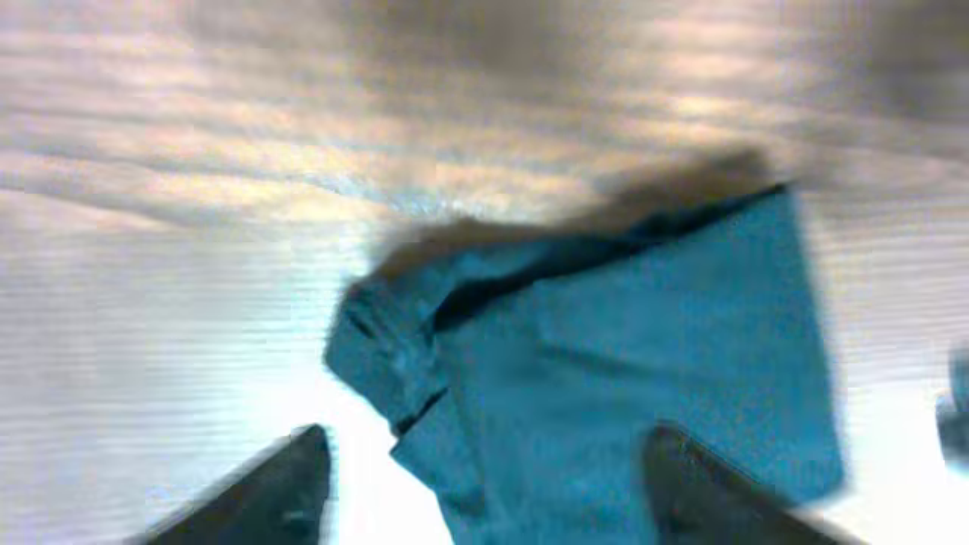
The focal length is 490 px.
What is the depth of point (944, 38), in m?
0.208
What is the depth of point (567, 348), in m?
0.211
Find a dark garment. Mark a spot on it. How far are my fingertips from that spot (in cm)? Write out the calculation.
Where the fingertips would meet: at (483, 447), depth ≈ 9.5 cm
Dark garment: at (533, 347), depth ≈ 20.9 cm
Ahead = object depth − fingertip depth = 20.9 − 9.5 = 11.4 cm
Right of the fingertips ≈ 2.0 cm
Down from the fingertips ≈ -0.2 cm
Straight-line distance = √(ahead² + right² + down²) = √(11.4² + 2.0² + (-0.2)²) = 11.6 cm
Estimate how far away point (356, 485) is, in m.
0.216
